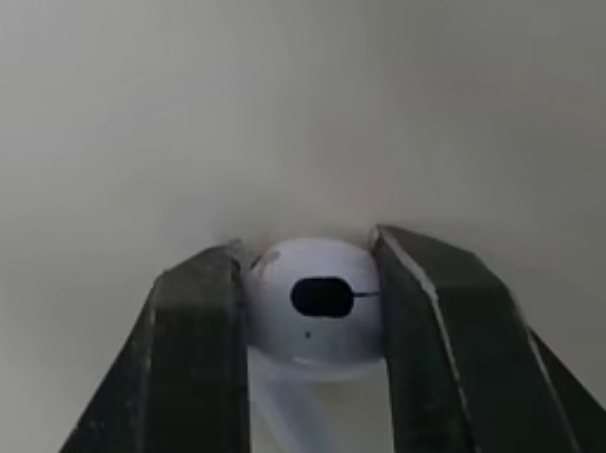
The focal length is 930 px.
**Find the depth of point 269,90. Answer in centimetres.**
approximately 9.9 cm

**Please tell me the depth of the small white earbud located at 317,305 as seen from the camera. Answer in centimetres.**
approximately 9.7 cm

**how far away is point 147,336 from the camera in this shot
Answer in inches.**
approximately 3.0 in

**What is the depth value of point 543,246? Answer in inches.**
approximately 4.1 in

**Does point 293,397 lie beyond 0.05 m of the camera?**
yes

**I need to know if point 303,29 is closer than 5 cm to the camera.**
no

